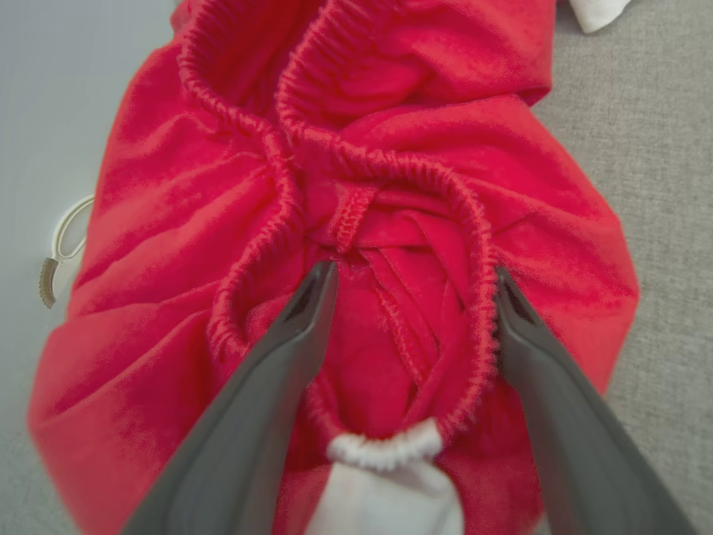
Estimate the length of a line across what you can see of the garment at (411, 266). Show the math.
Physical size ≈ 15.5 cm
Endpoints: (81, 265), (631, 267)
Apparent size = √((631 − 81)² + (267 − 265)²) = 550 px
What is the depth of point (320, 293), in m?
0.09
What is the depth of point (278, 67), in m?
0.11
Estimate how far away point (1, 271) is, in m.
0.43
